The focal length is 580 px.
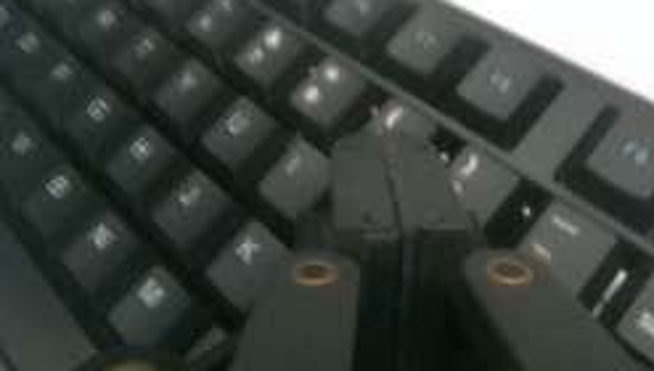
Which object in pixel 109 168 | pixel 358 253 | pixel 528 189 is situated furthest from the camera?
pixel 109 168

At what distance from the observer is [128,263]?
0.120 m

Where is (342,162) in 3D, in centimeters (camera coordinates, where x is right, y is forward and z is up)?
(0.2, 8.8, 0.4)

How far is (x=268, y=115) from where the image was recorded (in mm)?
133

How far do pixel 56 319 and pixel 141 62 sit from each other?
0.063m

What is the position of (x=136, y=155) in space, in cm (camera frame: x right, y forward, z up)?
(-4.3, 12.9, 0.7)

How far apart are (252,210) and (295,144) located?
0.055 feet

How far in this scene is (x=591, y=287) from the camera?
0.096m

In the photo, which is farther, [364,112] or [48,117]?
[48,117]

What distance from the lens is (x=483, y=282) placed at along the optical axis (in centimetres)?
6.8

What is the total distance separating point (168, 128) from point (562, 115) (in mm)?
88

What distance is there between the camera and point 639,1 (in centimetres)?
14.2

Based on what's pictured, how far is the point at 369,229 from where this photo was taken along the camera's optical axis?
0.245ft

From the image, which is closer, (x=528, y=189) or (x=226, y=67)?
(x=528, y=189)

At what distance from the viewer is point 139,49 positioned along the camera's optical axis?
143 mm

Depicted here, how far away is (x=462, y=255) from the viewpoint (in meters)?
0.075

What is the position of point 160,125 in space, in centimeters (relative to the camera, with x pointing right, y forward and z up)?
(-4.1, 14.0, 1.5)

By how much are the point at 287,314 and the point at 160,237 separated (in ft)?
0.223

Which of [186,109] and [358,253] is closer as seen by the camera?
[358,253]

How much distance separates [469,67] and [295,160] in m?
0.042

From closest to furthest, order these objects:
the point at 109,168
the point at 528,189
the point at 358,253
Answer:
the point at 358,253, the point at 528,189, the point at 109,168

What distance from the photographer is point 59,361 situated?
0.115 m

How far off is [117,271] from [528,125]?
88 mm
